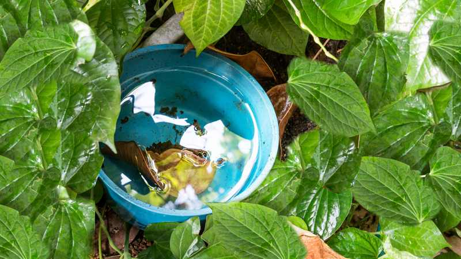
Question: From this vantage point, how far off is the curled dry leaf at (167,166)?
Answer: Its depth is about 46.5 cm.

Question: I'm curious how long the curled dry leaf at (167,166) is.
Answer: Roughly 15.6 cm.

